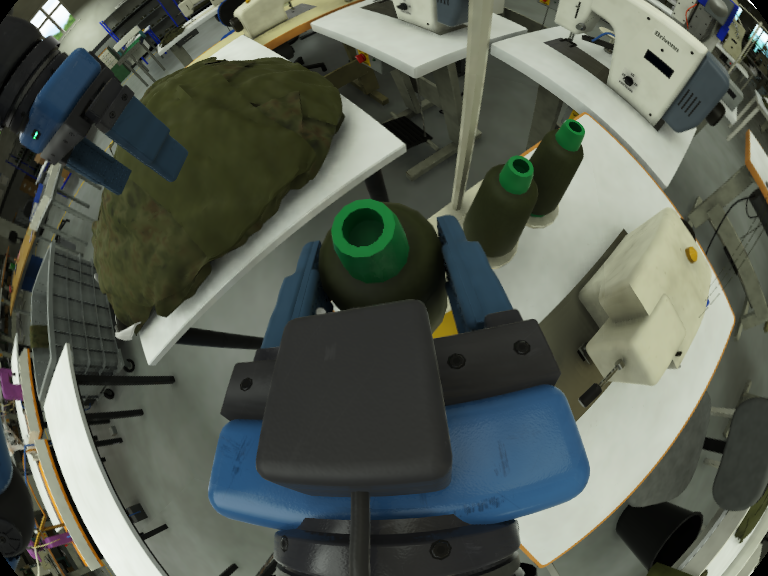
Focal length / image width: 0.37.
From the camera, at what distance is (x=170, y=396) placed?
131.4 centimetres

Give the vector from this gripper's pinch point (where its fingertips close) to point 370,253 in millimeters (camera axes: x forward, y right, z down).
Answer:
(-59, -4, 10)

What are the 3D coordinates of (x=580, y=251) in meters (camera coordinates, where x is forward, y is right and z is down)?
(0.437, 0.370, -0.069)

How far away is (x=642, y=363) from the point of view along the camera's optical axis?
0.215m

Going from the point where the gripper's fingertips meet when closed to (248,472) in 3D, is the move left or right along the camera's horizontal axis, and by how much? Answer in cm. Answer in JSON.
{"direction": "left", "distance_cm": 3.2}

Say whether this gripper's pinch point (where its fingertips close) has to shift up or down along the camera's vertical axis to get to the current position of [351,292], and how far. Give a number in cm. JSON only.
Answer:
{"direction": "down", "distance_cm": 2.4}

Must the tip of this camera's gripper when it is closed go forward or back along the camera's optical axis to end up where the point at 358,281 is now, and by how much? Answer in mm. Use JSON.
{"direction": "back", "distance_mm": 35}

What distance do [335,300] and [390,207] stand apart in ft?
0.167

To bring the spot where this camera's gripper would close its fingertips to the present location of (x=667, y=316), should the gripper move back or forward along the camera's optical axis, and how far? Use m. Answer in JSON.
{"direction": "forward", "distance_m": 0.059}

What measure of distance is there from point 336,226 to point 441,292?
0.250ft

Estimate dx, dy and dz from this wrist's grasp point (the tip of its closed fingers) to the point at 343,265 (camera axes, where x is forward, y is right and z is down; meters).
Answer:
(-0.035, -0.017, 0.012)

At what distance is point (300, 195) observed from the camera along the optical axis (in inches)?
18.75

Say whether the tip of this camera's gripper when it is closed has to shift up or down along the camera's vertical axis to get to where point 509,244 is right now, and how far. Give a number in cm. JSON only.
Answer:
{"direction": "up", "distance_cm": 2.8}

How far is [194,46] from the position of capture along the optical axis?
2.655 m

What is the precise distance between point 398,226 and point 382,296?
0.106ft

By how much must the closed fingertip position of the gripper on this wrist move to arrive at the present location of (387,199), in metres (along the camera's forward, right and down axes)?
(0.522, 0.010, -0.199)

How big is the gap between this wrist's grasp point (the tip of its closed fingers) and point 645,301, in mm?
321

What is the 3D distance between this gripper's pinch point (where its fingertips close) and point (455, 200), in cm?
24.5

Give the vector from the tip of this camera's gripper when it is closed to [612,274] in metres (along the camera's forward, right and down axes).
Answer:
(0.159, 0.336, 0.002)

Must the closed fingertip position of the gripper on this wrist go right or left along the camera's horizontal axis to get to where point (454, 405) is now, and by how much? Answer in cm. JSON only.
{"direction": "right", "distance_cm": 1.8}
